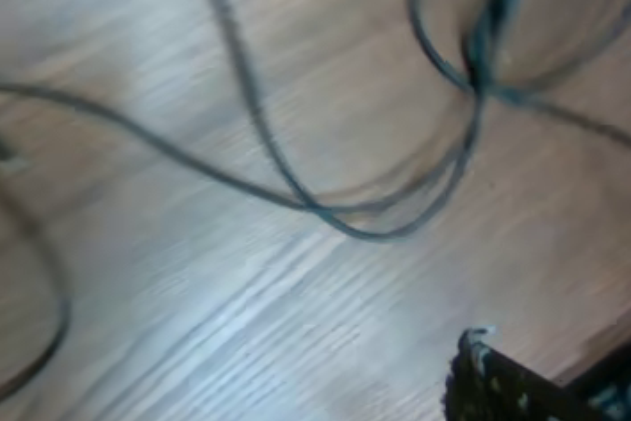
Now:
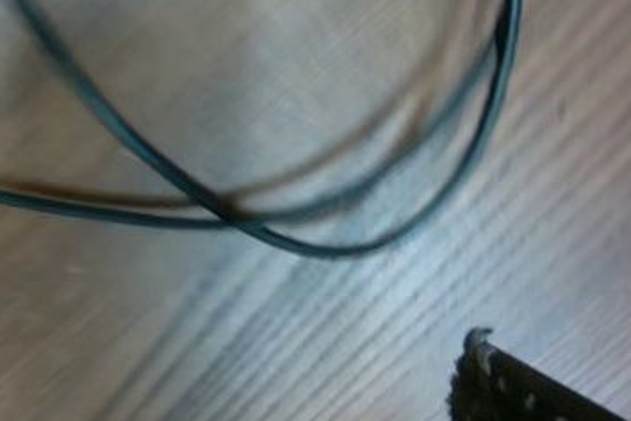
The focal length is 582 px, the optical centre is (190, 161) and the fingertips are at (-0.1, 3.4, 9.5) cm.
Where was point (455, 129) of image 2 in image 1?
[436, 183]
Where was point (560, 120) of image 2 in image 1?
[491, 190]
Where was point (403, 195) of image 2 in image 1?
[403, 214]
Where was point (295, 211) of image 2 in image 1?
[347, 210]
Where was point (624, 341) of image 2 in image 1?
[507, 333]
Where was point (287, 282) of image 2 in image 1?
[331, 255]
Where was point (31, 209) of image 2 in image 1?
[212, 180]
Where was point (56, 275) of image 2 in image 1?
[212, 222]
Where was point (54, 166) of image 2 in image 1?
[229, 160]
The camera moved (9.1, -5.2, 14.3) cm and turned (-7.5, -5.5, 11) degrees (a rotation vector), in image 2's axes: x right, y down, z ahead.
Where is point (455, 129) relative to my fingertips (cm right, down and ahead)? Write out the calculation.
In image 1: (436, 183)
Lens distortion: small
Without the rotation = (436, 183) rotated by (7.5, 5.5, -11) degrees = (499, 51)
Shift in y = 51 - 129 = -78 px
Pixels from centre = 51 - 161 = -110 px
Depth = (focal length * move down - pixels from centre * move ahead) / shift = (582 * (-5.2) - (-110) * 14.3) / (-78) = (-3026.4 - (-1573)) / (-78) = -1453.4 / (-78) = 18.6 cm
Right of the camera = (x - centre x) * depth / focal length = (455 - 190) * 18.6 / 582 = 8.5 cm
Down from the camera = (y - centre y) * depth / focal length = (129 - 161) * 18.6 / 582 = -1.0 cm
From the fingertips = (right, down, depth) - fingertips = (8.5, -1.0, 18.6) - (-0.1, 3.4, 9.5) = (8.6, -4.4, 9.1) cm
Between the fingers? no
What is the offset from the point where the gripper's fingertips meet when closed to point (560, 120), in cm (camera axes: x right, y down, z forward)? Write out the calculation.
In image 1: (491, 190)
Lens distortion: small
Without the rotation = (491, 190) rotated by (7.5, 5.5, -11) degrees = (561, 46)
Shift in y = 46 - 120 = -74 px
Pixels from centre = 46 - 161 = -115 px
Depth = (focal length * move down - pixels from centre * move ahead) / shift = (582 * (-5.2) - (-115) * 14.3) / (-74) = (-3026.4 - (-1644.5)) / (-74) = -1381.9 / (-74) = 18.7 cm
Right of the camera = (x - centre x) * depth / focal length = (560 - 190) * 18.7 / 582 = 11.9 cm
Down from the camera = (y - centre y) * depth / focal length = (120 - 161) * 18.7 / 582 = -1.3 cm
From the fingertips = (right, down, depth) - fingertips = (11.9, -1.3, 18.7) - (-0.1, 3.4, 9.5) = (12.0, -4.7, 9.2) cm
Between the fingers? no
